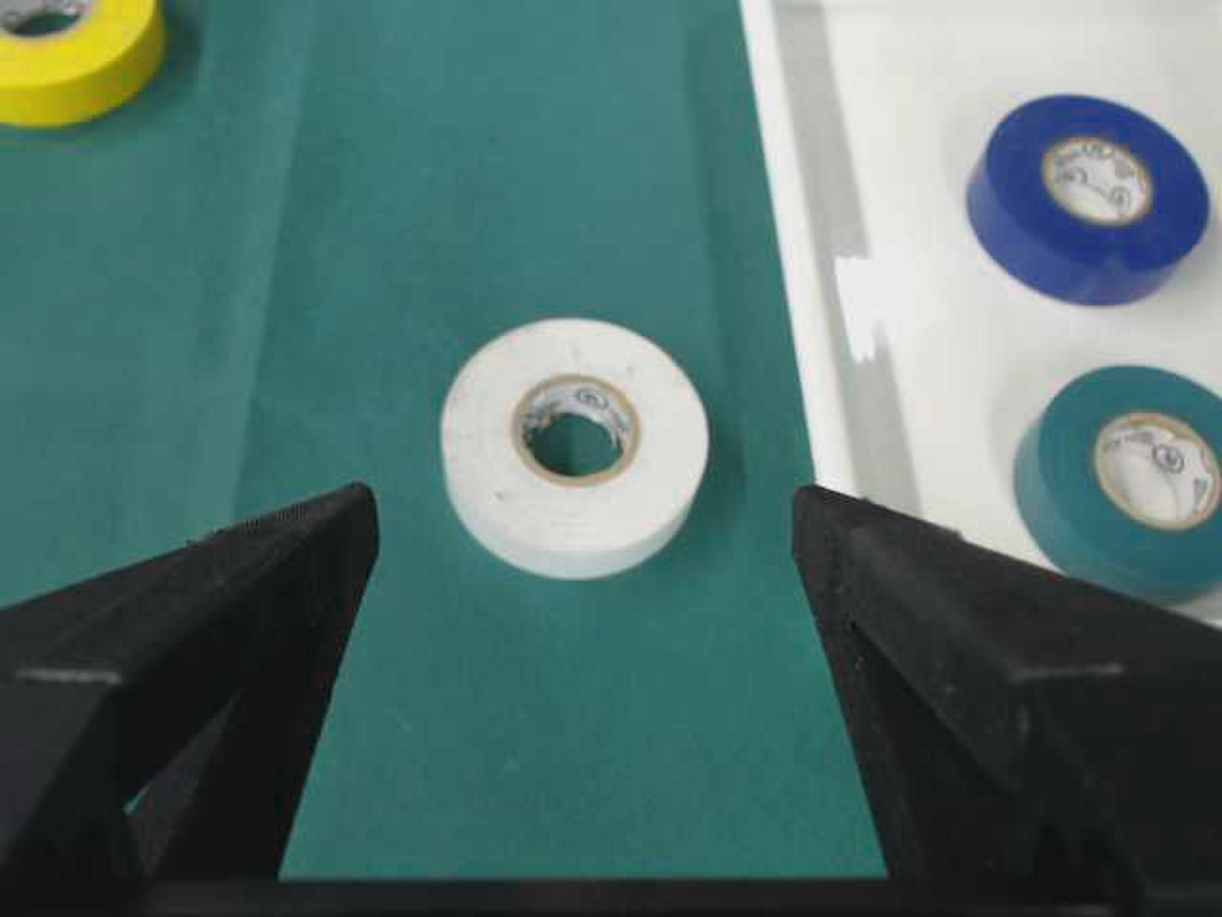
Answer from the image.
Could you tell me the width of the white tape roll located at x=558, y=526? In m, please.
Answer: Approximately 0.073 metres
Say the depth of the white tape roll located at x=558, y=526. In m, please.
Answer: Approximately 0.332 metres
